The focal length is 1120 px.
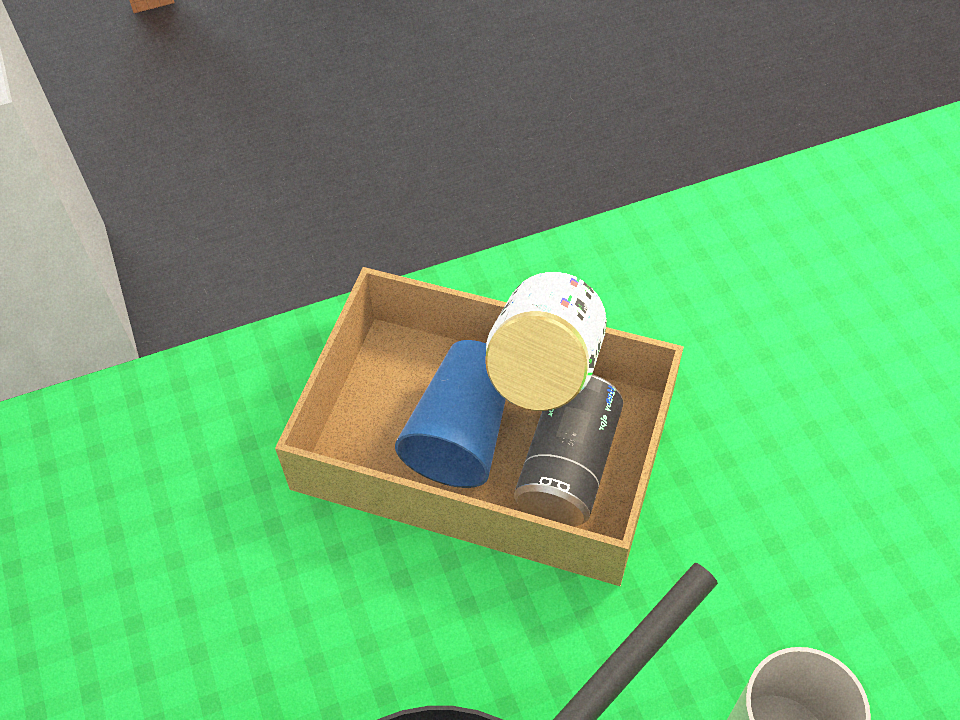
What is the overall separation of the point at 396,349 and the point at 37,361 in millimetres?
1260

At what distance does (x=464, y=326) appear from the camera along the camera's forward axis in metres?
1.049

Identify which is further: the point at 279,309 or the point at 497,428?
the point at 279,309

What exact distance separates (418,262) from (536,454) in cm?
141.1

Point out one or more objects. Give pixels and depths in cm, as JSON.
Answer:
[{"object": "cup", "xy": [456, 420], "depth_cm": 92.9}]

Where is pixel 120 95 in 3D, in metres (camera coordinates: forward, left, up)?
(2.604, 0.835, 0.614)

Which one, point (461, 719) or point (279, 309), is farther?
point (279, 309)

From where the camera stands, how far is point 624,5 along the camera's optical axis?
8.990 ft

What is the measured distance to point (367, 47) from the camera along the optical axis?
2676 millimetres

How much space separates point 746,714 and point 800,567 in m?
0.200

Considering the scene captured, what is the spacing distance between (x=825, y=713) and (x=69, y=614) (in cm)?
61.1

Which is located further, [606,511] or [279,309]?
[279,309]

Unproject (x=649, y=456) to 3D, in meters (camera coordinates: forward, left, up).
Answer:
(0.917, -0.139, -0.079)

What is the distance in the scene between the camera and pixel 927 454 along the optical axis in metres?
0.996

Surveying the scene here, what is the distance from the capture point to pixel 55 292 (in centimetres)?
196.2

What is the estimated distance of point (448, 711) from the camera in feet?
2.521

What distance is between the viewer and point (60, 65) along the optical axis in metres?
2.665

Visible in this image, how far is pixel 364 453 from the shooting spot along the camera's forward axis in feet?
3.302
